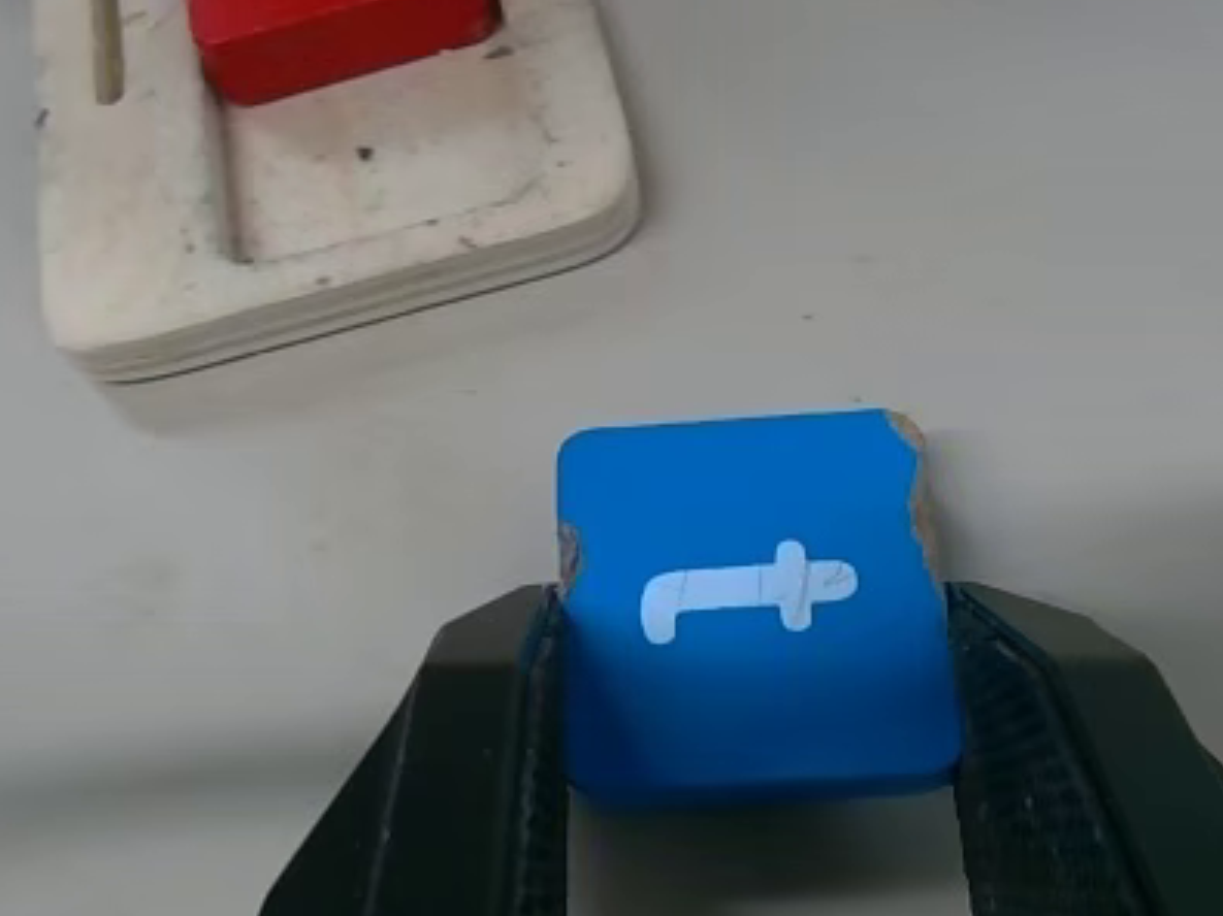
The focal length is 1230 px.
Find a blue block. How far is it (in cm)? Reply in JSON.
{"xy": [757, 608], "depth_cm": 9.2}
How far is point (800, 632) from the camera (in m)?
0.091
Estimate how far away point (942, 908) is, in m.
0.094
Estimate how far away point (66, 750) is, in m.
0.106
